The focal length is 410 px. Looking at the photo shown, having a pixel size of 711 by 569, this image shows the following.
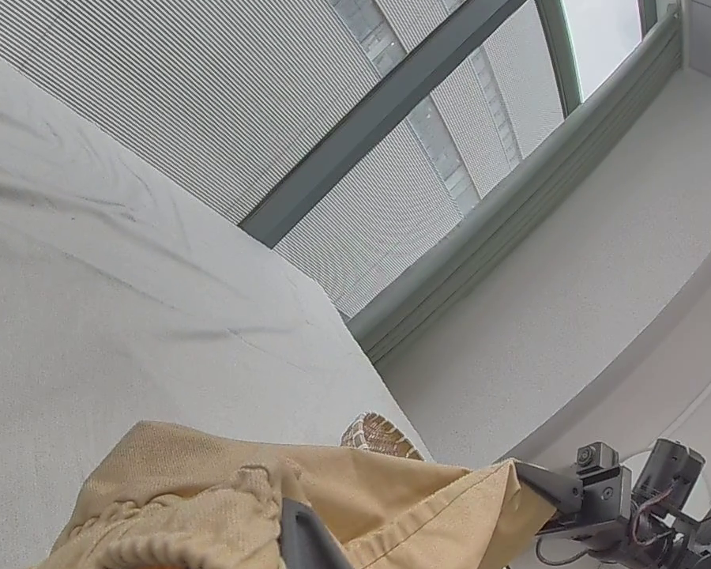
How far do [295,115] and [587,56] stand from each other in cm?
159.0

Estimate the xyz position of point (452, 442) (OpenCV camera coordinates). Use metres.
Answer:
(0.486, 0.752, 1.926)

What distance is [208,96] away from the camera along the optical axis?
3.683 feet

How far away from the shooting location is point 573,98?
2012mm

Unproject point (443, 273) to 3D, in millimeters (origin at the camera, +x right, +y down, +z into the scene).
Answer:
(412, -50, 1937)

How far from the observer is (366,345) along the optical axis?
1989 millimetres

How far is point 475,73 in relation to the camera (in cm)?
154.6

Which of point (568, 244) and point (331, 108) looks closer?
point (331, 108)

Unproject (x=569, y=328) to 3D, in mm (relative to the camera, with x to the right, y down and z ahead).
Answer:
(1034, 202, 1922)

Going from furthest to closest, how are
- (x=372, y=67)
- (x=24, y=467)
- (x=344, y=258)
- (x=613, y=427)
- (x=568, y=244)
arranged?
(x=613, y=427), (x=568, y=244), (x=344, y=258), (x=372, y=67), (x=24, y=467)

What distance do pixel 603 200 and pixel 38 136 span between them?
94.42 inches

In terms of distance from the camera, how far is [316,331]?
1136 mm

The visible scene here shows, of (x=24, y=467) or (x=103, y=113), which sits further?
(x=103, y=113)

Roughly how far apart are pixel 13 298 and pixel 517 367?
2023 mm

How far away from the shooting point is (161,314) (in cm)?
51.6

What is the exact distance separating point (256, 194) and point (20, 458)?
4.342 ft

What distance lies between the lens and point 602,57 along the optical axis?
74.30 inches

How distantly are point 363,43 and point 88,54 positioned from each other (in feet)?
2.914

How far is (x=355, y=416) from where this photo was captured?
2.889 ft

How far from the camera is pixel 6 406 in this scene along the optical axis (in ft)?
0.748

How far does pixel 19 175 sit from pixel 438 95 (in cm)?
144.7

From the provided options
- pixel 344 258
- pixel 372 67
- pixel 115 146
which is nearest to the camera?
pixel 115 146

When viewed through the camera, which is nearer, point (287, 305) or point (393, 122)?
point (287, 305)
